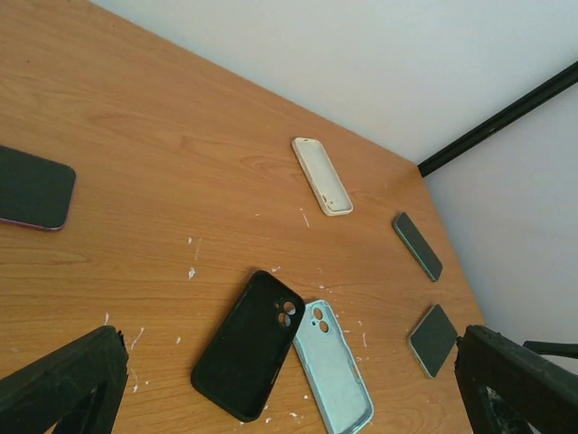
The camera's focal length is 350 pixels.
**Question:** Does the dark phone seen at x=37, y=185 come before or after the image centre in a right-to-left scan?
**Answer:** After.

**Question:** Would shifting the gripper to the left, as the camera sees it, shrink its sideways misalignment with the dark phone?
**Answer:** Yes.

